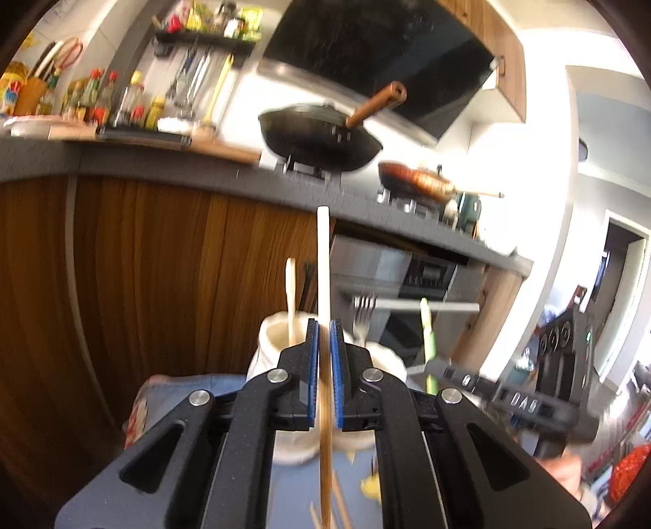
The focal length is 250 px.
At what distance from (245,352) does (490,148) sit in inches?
60.17

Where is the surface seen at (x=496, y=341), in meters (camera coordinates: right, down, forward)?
(0.868, 0.370, 0.986)

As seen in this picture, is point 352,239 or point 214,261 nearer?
point 214,261

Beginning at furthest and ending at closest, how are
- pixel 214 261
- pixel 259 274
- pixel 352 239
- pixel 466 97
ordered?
pixel 466 97
pixel 352 239
pixel 259 274
pixel 214 261

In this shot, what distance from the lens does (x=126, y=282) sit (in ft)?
1.063

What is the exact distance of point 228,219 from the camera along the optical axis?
1.193 ft

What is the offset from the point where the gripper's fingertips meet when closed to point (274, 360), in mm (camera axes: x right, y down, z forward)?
(-35, 35, 45)

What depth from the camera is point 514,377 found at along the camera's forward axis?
102.2cm

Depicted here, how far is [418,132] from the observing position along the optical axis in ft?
3.244

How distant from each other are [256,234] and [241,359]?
253 millimetres

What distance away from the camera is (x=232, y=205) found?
1.177ft

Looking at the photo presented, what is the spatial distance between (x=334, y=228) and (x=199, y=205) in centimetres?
24.4

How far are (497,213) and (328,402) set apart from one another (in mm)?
1359

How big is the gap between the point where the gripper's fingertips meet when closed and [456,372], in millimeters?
127

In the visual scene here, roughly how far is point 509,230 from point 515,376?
2.728ft

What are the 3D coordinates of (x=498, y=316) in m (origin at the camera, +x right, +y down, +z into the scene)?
(0.771, 0.218, 0.889)

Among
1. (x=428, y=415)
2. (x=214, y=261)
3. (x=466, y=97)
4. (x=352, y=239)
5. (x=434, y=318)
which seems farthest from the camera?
(x=466, y=97)

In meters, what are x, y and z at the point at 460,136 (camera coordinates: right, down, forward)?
(0.814, -0.766, 1.167)

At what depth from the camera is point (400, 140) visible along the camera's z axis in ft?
3.431

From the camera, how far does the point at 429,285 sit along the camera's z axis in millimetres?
597

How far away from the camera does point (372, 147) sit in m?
0.590

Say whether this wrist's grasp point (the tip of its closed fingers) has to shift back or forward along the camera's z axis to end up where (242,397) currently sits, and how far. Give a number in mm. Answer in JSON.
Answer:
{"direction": "back", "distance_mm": 61}

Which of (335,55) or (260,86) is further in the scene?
(260,86)

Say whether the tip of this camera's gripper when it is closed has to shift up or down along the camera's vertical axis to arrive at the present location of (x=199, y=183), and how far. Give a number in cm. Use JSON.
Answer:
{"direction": "up", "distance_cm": 15.1}

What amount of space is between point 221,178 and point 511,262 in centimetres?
94.0

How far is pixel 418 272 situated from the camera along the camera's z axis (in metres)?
0.566

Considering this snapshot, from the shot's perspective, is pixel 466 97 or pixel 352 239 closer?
pixel 352 239
